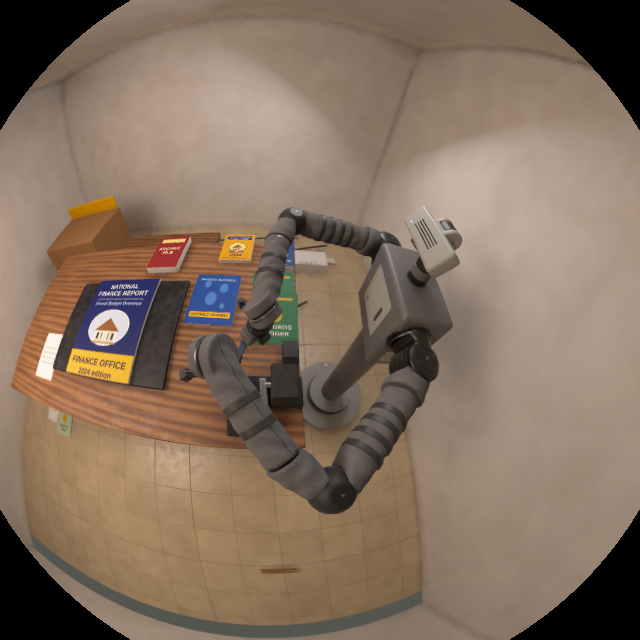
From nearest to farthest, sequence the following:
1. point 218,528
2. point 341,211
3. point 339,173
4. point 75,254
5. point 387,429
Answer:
1. point 387,429
2. point 218,528
3. point 75,254
4. point 339,173
5. point 341,211

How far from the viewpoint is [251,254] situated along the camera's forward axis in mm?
1275

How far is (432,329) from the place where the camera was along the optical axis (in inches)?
21.65

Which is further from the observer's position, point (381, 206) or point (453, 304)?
point (381, 206)

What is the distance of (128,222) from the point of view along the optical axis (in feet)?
6.99

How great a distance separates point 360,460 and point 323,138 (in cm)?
259.6

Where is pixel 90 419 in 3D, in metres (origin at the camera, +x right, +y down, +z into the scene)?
(-1.082, 0.469, 0.576)

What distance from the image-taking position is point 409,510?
1.22m

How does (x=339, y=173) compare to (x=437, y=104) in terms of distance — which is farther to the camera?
(x=339, y=173)

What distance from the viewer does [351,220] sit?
2763 millimetres

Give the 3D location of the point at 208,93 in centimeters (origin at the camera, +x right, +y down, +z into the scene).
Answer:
(-107.4, -218.1, 115.7)

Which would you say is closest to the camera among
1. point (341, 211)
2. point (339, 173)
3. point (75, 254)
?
point (75, 254)

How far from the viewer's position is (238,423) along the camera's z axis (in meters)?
0.32

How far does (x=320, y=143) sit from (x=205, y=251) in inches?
67.19

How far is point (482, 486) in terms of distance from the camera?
0.77 meters

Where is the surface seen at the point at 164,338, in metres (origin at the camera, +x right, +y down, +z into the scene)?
(-0.737, 0.088, 0.884)

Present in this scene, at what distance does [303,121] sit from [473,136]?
161.6cm

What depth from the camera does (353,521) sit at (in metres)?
1.15

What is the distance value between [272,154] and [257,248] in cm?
142.4

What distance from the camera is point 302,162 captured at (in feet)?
6.66

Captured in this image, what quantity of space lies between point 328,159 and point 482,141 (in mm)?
1679

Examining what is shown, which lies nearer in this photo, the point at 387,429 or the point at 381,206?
the point at 387,429

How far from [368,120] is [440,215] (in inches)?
55.63
